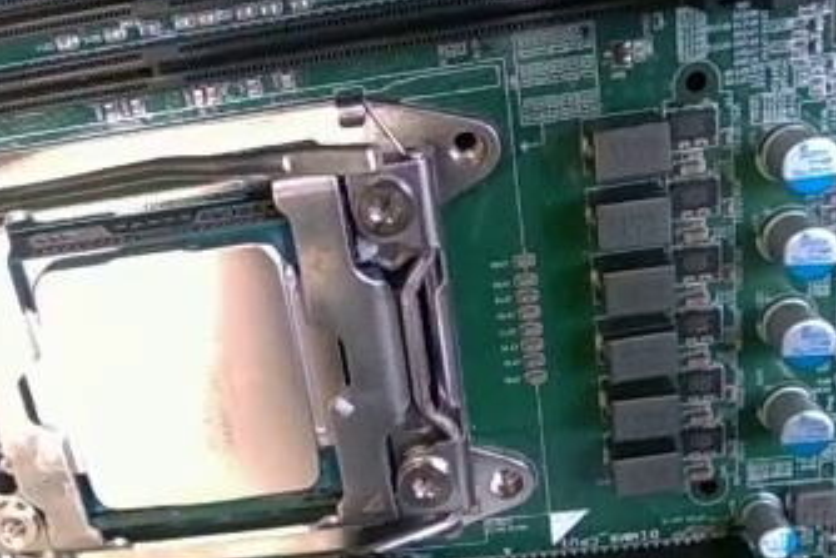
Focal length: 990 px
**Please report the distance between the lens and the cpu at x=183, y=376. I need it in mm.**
Approximately 151mm.

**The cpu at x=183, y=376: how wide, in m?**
It's about 0.043m across.

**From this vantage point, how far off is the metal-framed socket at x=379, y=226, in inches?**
It's roughly 5.5in from the lens.

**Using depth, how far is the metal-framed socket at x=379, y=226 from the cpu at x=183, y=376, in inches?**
1.5in or so.

